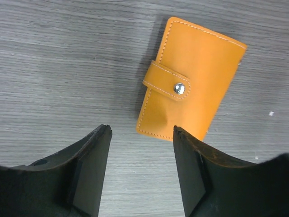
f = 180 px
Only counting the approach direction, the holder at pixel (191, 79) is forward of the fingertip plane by 4 cm.
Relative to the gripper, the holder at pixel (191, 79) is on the right.
